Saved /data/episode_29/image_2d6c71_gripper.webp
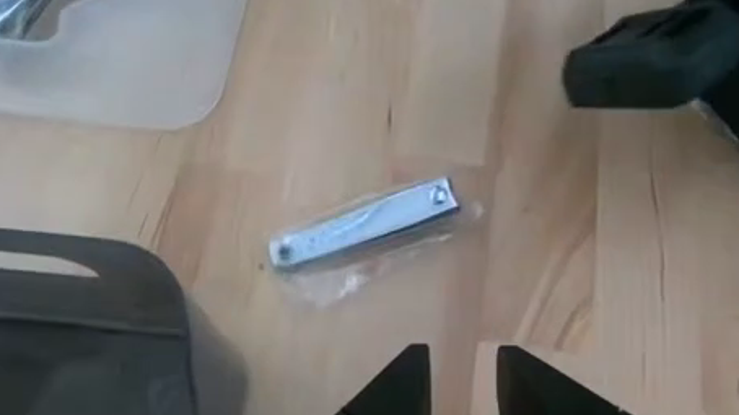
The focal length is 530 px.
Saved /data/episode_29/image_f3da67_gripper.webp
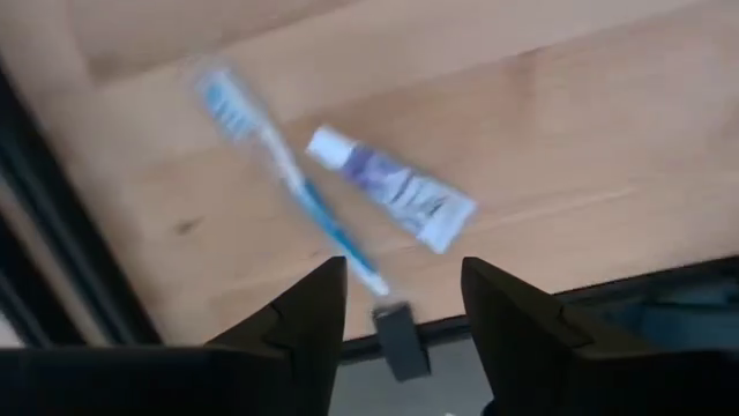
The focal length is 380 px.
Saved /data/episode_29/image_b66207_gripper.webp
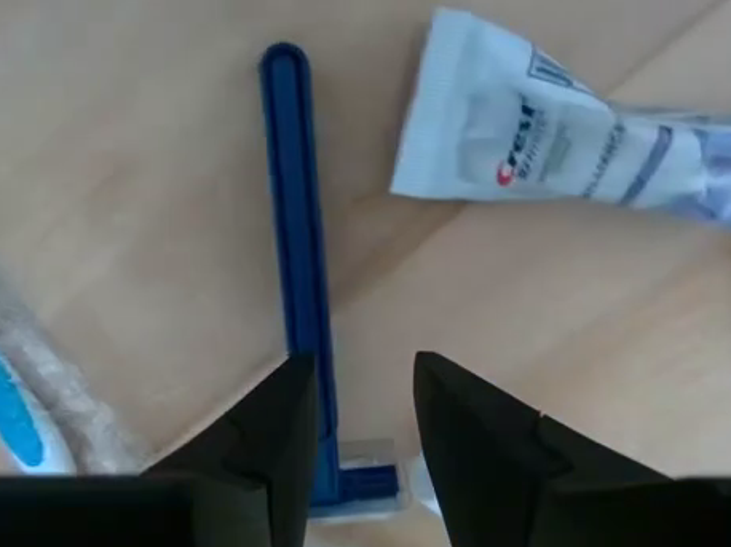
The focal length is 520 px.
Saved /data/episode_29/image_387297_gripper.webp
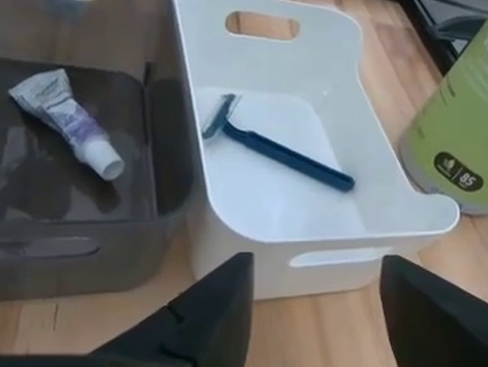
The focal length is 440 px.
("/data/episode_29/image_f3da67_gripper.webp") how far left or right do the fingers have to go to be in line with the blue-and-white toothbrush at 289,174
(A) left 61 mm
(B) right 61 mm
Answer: (A) left 61 mm
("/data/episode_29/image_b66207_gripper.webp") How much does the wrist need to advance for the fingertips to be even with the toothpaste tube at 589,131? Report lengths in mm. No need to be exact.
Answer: 19 mm
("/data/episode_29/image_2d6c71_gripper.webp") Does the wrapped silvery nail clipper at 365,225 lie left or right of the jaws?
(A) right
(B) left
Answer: (B) left
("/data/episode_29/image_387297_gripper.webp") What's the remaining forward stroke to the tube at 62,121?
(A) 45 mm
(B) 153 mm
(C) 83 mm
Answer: (B) 153 mm
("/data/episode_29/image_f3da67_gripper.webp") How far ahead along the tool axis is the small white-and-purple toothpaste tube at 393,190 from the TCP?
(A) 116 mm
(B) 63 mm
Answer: (A) 116 mm
